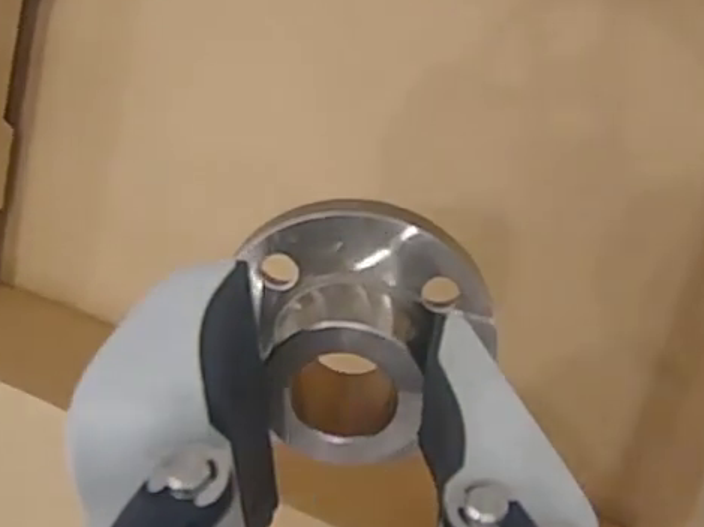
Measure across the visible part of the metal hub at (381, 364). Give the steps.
Real size ≈ 4.9 cm
Edges: (350, 202), (399, 457)
Size in pixels = sqrt((399 - 350)^2 + (457 - 202)^2) = 260 px
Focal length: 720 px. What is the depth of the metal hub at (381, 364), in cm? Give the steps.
Distance = focal length * real size / size in pixels = 720 * 4.9 / 260 = 13.6 cm
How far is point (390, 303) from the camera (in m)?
0.128
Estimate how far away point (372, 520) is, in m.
0.211
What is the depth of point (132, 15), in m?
0.276
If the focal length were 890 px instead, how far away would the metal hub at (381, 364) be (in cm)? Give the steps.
Distance = focal length * real size / size in pixels = 890 * 4.9 / 260 = 16.8 cm
